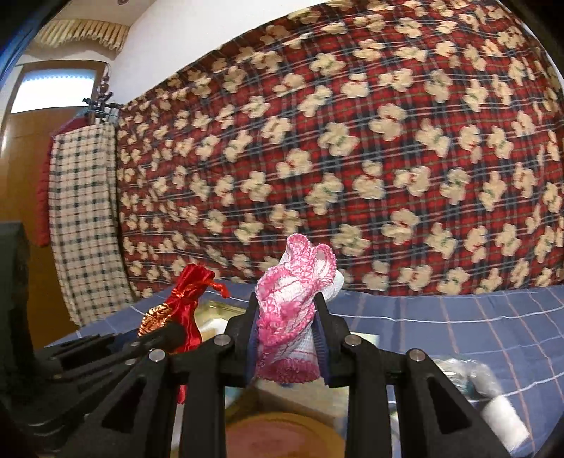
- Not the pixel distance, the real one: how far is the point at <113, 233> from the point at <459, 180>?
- 123.3 cm
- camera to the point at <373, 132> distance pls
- 35.0 cm
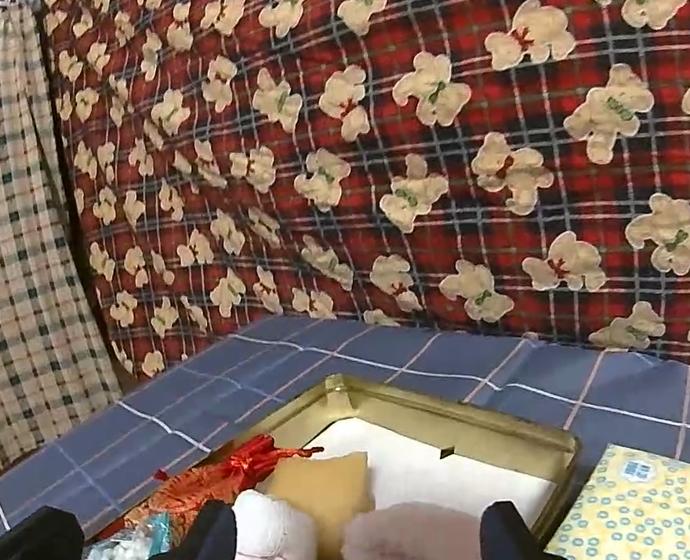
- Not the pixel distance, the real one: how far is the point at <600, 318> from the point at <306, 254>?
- 35.1 cm
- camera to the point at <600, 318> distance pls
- 40.2 cm
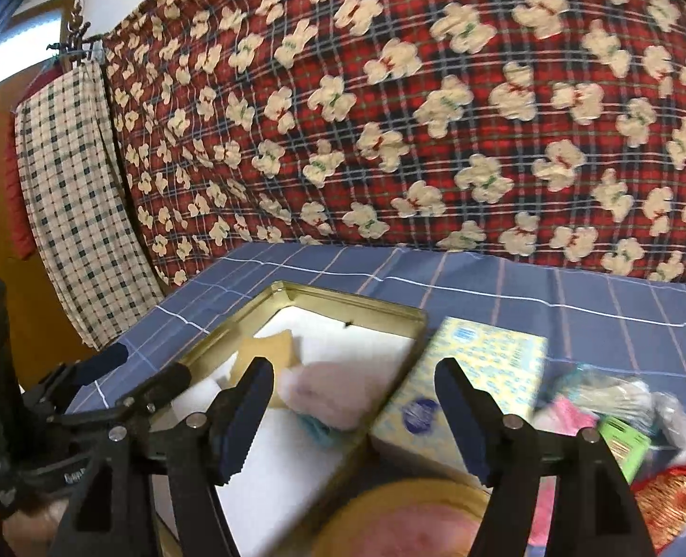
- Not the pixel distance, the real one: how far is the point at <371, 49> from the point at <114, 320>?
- 109.6 cm
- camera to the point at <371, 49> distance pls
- 29.4 cm
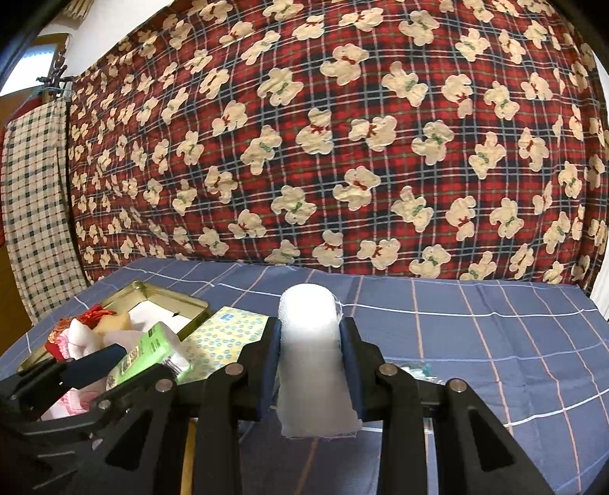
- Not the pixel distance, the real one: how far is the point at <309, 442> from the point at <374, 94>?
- 43.0 cm
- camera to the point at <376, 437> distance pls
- 13.7 cm
